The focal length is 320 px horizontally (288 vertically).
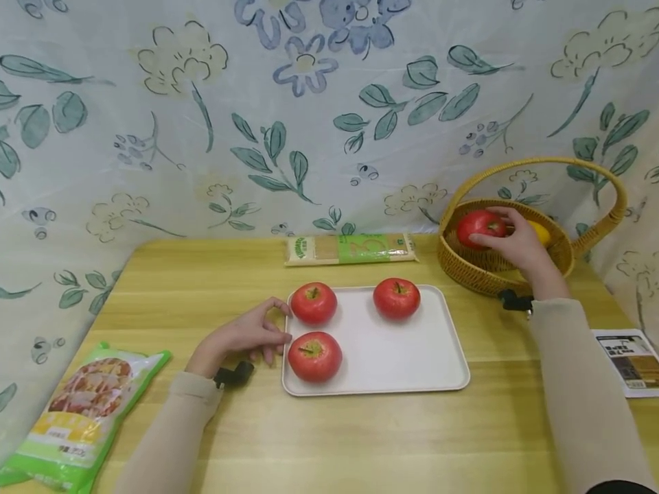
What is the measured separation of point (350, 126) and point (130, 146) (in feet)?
1.255

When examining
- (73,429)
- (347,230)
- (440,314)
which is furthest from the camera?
(347,230)

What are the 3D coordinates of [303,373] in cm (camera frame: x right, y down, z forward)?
(-3.8, 21.2, 48.6)

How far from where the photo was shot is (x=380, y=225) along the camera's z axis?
2.431ft

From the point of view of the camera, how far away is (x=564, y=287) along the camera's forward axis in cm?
47.3

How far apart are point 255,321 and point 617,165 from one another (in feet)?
2.433

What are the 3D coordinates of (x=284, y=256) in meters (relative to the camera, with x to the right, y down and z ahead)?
(-0.098, 0.023, 0.710)

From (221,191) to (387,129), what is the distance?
0.348 meters

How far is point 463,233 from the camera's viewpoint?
585mm

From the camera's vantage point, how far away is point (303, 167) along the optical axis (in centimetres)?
61.1

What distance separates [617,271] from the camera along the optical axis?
60.8cm

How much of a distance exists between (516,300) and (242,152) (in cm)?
54.7

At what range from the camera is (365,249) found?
0.696 metres

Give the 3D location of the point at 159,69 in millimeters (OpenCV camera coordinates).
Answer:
(-244, -284, 465)

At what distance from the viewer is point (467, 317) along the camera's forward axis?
595 mm

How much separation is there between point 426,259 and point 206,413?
0.508 meters

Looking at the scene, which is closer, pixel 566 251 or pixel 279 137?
pixel 279 137

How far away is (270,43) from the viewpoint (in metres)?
0.436

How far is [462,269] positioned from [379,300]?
177 mm

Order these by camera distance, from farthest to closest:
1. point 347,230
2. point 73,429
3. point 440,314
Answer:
point 347,230 > point 440,314 > point 73,429

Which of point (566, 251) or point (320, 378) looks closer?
point (320, 378)

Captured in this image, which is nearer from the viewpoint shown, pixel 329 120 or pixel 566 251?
pixel 329 120

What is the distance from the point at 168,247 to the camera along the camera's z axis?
752 millimetres
